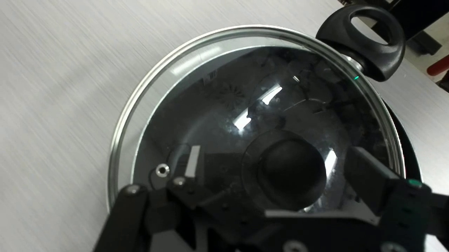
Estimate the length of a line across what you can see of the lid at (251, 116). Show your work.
Real size ≈ 23.1 cm
Endpoints: (123, 111), (392, 123)
Size in pixels = √((392 − 123)² + (123 − 111)²) = 269 px
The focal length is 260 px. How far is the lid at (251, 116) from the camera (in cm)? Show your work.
Depth = focal length × real size ÷ size in pixels = 260 × 23.1 ÷ 269 = 22.3 cm
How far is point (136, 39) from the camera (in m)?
0.36
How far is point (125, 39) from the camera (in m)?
0.36
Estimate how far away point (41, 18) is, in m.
0.36
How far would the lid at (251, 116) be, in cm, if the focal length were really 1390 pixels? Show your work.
Depth = focal length × real size ÷ size in pixels = 1390 × 23.1 ÷ 269 = 119.4 cm
